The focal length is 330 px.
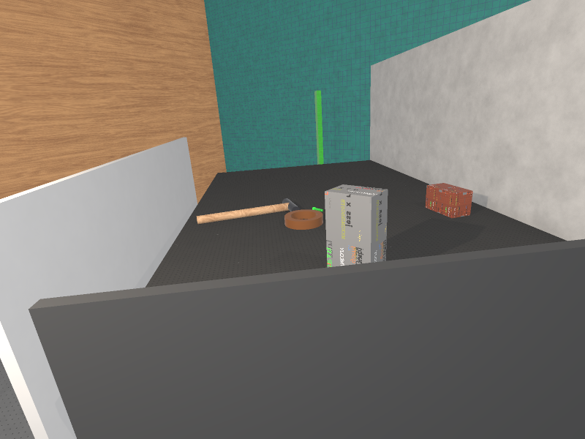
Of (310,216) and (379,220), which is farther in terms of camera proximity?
(310,216)

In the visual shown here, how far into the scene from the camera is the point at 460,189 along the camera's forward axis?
90.1 centimetres

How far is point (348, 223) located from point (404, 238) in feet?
0.875

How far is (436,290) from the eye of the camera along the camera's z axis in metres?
0.394

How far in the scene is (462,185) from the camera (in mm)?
1066

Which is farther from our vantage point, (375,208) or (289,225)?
(289,225)

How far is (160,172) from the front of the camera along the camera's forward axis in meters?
1.266

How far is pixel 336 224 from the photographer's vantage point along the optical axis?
60.2 cm

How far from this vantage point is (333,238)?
0.617 metres

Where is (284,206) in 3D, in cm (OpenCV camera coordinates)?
(-2.5, -4.1, 104.7)

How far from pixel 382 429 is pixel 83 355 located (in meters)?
0.399

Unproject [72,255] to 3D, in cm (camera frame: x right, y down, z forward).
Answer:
(-43.7, 7.2, 64.9)

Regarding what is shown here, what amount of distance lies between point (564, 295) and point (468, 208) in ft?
1.689

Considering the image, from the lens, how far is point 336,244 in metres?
0.617

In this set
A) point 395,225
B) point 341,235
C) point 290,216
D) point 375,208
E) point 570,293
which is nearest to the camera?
point 570,293

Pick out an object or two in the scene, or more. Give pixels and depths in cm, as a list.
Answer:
- box [355,224]: 57.5 cm
- hammer [248,212]: 101.6 cm

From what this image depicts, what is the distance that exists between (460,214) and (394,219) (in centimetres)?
17.7

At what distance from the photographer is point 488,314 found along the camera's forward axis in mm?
414
